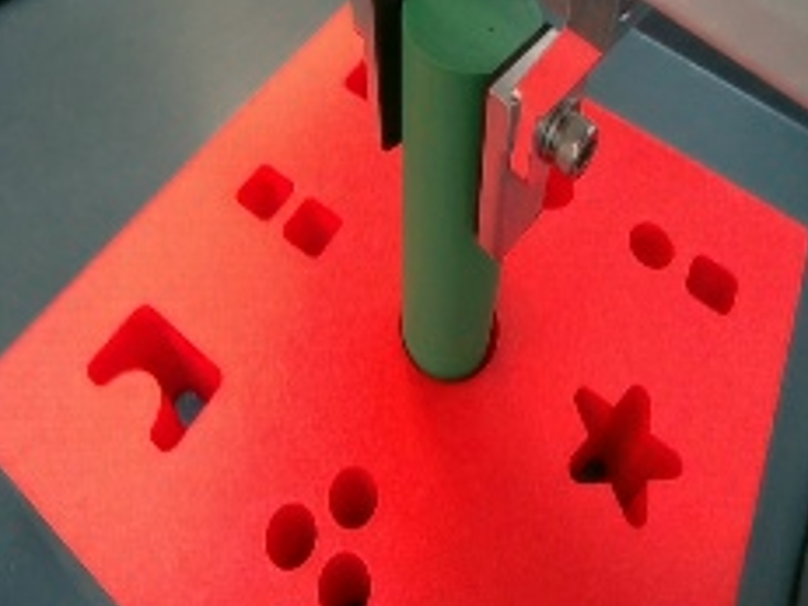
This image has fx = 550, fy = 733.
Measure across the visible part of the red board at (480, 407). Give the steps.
Real span ≈ 24.9 cm
Opposite edges: (44, 315), (760, 467)
Span in the image = √((760 - 44)² + (467 - 315)²) = 732 px
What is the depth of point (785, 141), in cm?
32.3
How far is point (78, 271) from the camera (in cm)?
26.1
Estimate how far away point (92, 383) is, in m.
0.182
